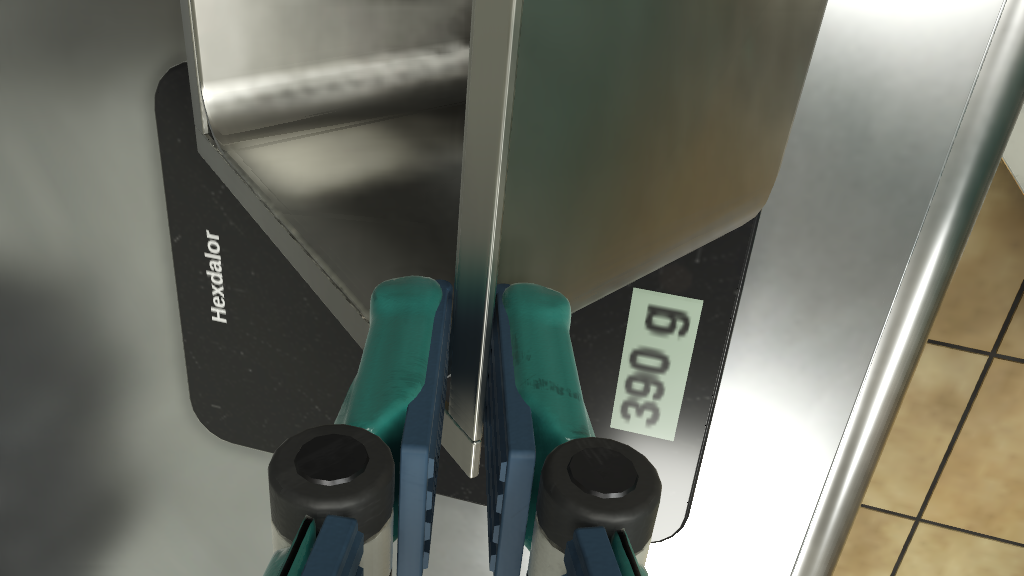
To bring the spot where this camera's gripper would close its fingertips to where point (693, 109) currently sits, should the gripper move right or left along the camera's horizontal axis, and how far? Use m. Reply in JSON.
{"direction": "right", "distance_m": 0.041}

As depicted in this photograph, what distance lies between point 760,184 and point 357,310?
93 mm

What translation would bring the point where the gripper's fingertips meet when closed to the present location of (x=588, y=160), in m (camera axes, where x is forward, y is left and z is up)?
(0.007, -0.021, 0.038)

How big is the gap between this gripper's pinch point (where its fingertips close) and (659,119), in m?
0.060

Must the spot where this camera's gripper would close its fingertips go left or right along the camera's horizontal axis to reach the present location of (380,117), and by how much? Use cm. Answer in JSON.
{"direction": "left", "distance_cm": 3.3}

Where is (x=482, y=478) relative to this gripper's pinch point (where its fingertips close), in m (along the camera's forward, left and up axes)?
(0.206, 0.005, -0.062)

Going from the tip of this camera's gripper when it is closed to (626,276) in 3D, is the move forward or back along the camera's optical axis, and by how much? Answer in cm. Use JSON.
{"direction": "forward", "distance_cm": 3.4}

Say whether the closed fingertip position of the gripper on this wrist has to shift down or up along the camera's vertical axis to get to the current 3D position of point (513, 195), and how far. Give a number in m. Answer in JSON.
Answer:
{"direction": "up", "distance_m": 0.031}

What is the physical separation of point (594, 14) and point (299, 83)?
146mm

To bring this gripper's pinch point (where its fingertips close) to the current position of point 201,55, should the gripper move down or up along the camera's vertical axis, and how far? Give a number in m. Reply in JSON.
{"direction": "up", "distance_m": 0.082}

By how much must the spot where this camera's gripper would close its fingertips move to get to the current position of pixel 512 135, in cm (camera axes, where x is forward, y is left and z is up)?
(-0.8, -0.7, 4.0)

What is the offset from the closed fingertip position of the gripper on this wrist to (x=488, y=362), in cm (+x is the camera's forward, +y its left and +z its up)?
(0.2, -0.3, 0.4)

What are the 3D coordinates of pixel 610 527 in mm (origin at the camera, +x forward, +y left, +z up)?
(96, -11, -28)

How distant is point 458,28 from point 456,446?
0.162 meters

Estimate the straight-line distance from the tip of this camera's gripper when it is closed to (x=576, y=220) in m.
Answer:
0.036

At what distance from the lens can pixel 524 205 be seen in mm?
137

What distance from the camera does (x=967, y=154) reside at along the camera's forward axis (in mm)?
258

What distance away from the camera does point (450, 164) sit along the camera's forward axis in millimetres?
229

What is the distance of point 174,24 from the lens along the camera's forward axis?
307 millimetres

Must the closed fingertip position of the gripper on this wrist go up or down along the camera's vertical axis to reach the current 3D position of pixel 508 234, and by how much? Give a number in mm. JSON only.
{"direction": "up", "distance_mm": 25}
